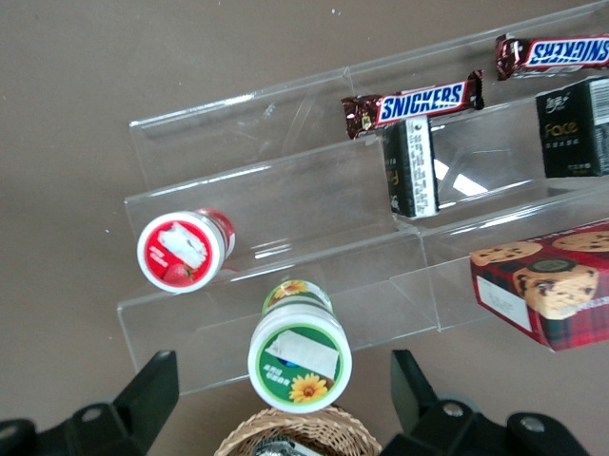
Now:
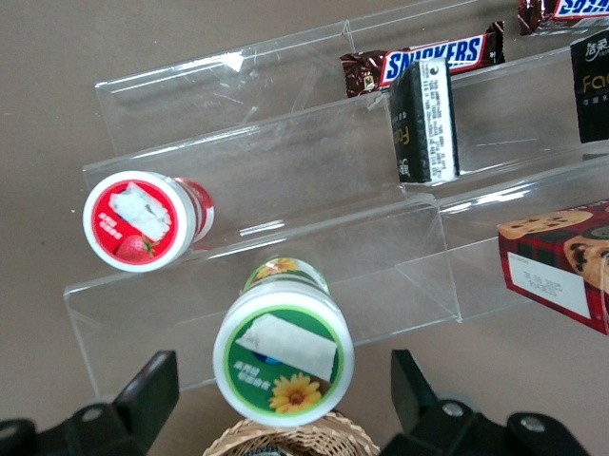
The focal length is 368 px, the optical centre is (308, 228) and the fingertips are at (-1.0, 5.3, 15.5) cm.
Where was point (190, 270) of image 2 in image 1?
[219, 289]
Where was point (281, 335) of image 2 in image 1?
[298, 346]
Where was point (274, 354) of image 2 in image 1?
[293, 359]
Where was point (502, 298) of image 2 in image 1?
[474, 312]
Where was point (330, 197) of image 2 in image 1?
[333, 224]
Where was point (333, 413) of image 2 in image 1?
[335, 408]
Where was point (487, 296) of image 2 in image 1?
[462, 310]
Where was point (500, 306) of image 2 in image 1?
[473, 318]
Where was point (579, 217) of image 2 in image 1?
[532, 249]
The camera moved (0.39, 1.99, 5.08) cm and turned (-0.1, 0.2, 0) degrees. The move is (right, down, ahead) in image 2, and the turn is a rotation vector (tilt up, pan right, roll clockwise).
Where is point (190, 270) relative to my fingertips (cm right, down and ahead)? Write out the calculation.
Same point in image 1: (219, 289)
Lens distortion: small
Without the rotation = (219, 289) rotated by (0.1, -0.2, 0) degrees = (218, 288)
Parallax in x = 218 - 190 = 28 px
Pixels from centre = 218 - 308 = -90 px
Depth = (focal length × move right - pixels from centre × move ahead) / parallax = (368 × 0.39 - (-90) × 5.08) / 28 = (143.52 - (-457.2)) / 28 = 600.72 / 28 = 21.5 cm
Right of the camera = (x - centre x) × depth / focal length = (190 - 308) × 21.5 / 368 = -6.9 cm
Down from the camera = (y - centre y) × depth / focal length = (270 - 228) × 21.5 / 368 = 2.5 cm
Offset = (right, down, depth) - fingertips = (-6.9, 2.5, 21.5) - (-1.0, 5.3, 15.5) = (-5.9, -2.8, 6.0) cm
Would closing now pinch that exact spot? no
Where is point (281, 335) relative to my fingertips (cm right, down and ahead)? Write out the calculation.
Same point in image 1: (298, 346)
Lens distortion: small, but the point shifts too little to triangulate reliably
Depth by eye ≈ 13.8 cm
Right of the camera = (x - centre x) × depth / focal length = (281 - 308) × 13.8 / 368 = -1.0 cm
Down from the camera = (y - centre y) × depth / focal length = (335 - 228) × 13.8 / 368 = 4.0 cm
Offset = (right, down, depth) - fingertips = (-1.0, 4.0, 13.8) - (-1.0, 5.3, 15.5) = (0.0, -1.3, -1.7) cm
Would closing now pinch that exact spot? maybe
